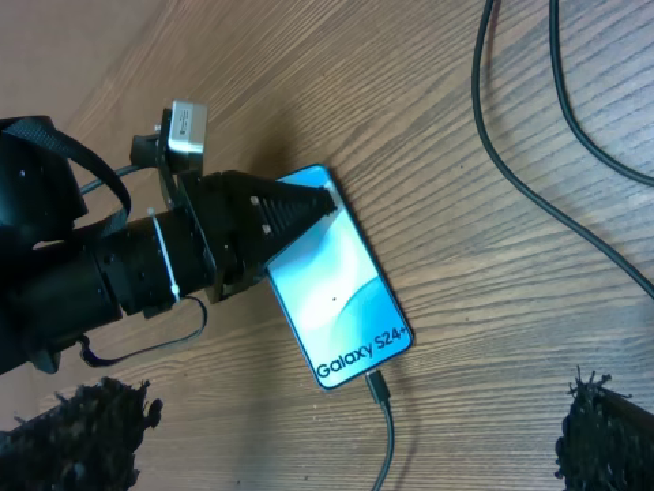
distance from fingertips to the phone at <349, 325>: 24 cm
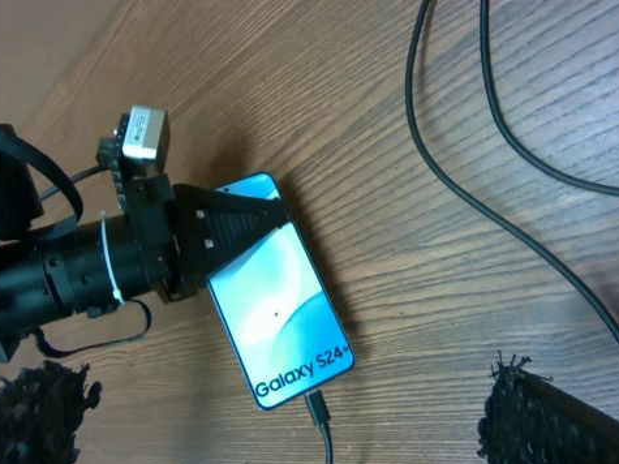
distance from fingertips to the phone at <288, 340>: 20 cm
